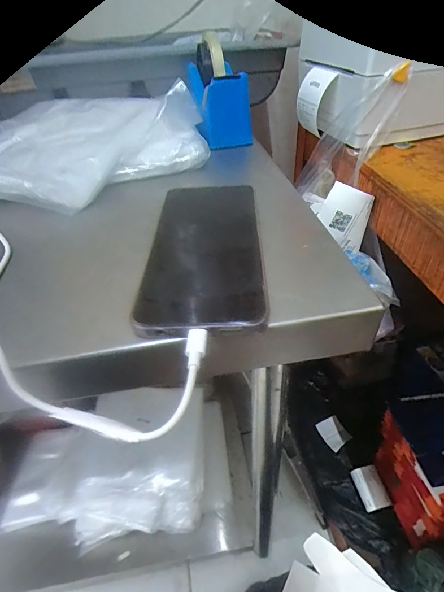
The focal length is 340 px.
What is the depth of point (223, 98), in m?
0.401
